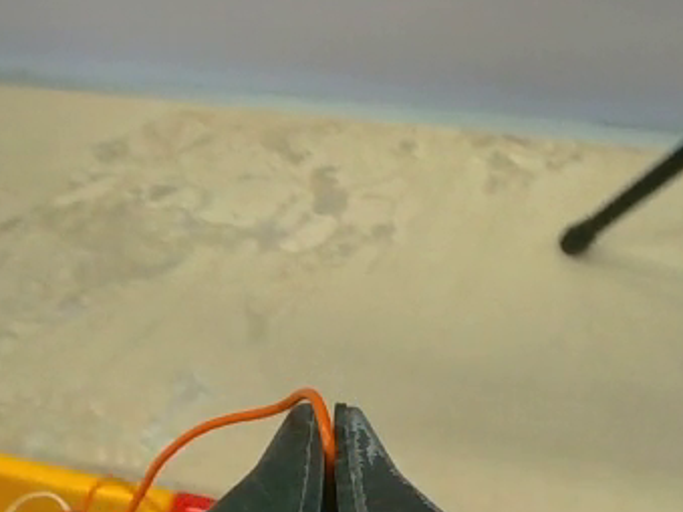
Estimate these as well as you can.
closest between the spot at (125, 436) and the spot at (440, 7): the spot at (125, 436)
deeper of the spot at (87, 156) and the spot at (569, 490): the spot at (87, 156)
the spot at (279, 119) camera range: 25 in
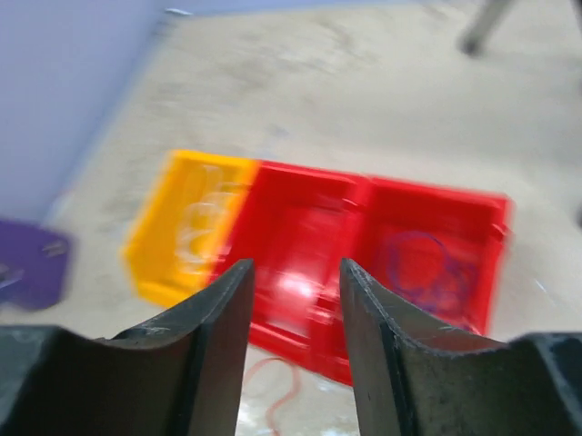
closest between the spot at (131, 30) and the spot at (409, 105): the spot at (409, 105)
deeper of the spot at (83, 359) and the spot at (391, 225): the spot at (391, 225)
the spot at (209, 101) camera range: 23 in
